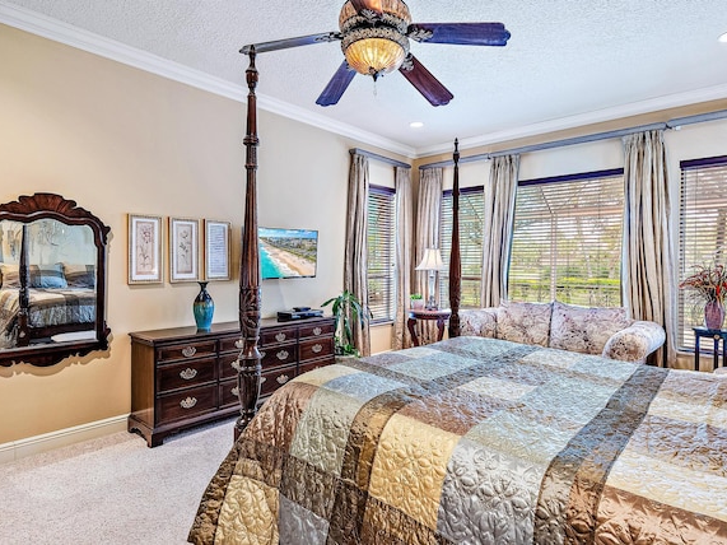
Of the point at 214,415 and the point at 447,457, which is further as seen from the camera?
the point at 214,415

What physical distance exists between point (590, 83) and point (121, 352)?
14.5ft

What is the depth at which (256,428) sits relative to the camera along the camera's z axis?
1816mm

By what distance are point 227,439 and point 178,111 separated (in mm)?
2639

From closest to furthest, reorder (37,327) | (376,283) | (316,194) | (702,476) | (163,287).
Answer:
(702,476), (37,327), (163,287), (316,194), (376,283)

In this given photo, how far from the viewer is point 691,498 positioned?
945 millimetres

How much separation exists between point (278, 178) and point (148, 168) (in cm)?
125

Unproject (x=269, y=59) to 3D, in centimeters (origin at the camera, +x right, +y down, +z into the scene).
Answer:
(-72, -164, 335)

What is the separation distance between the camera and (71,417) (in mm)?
3124

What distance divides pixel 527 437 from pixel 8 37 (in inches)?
147

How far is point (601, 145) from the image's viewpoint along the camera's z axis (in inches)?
174

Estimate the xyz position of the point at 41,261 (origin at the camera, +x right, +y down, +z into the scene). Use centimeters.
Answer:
(-214, -7, 296)

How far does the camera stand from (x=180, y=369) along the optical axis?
3190 millimetres

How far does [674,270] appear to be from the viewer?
3.91m

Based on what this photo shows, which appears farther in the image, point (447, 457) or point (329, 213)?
point (329, 213)

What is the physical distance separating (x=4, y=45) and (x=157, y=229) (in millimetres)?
1435

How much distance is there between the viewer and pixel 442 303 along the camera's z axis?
227 inches

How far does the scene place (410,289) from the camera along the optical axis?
19.4 feet

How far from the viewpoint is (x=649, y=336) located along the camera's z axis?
11.2 feet

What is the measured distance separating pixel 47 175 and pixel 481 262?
429 centimetres

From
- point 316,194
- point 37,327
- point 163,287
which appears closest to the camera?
point 37,327

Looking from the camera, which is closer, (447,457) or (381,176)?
(447,457)

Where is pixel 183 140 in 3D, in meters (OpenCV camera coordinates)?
(-1.49, -1.10, 3.64)
